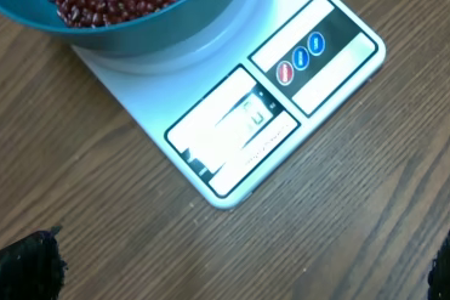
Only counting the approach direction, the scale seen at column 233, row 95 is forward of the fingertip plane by 15.9 cm.
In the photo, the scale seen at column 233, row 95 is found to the left of the gripper.
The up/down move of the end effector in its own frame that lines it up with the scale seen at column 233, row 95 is 2.6 cm down.
